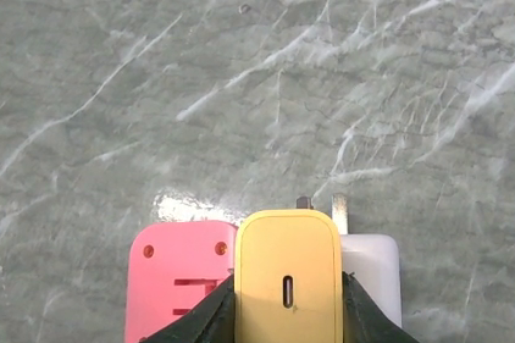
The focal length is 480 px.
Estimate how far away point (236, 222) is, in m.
0.216
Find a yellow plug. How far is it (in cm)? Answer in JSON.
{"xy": [289, 253], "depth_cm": 12.5}
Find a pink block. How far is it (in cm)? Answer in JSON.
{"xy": [181, 259], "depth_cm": 20.3}
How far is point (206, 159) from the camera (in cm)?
22.0
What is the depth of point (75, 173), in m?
0.224
